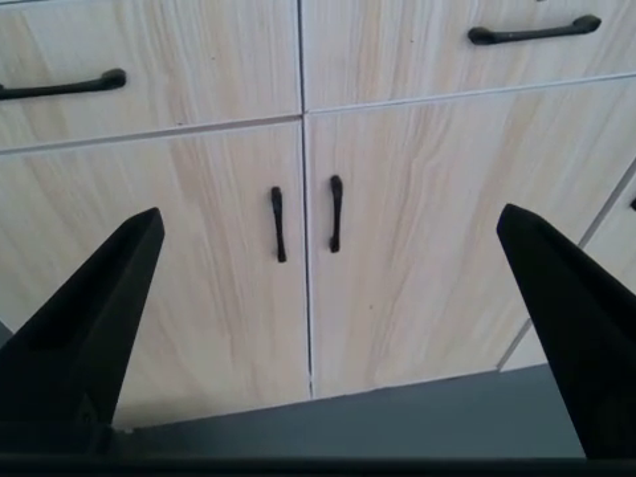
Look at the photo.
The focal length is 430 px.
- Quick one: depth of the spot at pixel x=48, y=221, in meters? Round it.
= 0.49
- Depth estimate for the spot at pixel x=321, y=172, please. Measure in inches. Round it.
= 20
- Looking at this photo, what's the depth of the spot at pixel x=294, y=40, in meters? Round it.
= 0.38
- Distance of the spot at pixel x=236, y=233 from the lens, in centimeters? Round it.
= 57
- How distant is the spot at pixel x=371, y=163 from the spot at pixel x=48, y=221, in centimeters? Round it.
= 38
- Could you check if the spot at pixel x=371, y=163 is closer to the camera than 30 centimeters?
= no
